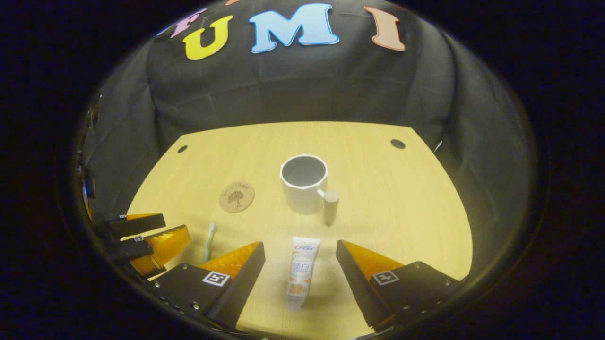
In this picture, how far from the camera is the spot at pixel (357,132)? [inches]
18.5
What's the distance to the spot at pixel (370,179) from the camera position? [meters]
0.323
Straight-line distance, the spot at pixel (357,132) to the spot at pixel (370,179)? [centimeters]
22.9
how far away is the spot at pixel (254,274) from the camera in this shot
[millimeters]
99
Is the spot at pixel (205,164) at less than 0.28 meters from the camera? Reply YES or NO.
NO
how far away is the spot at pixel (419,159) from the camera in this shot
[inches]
14.5
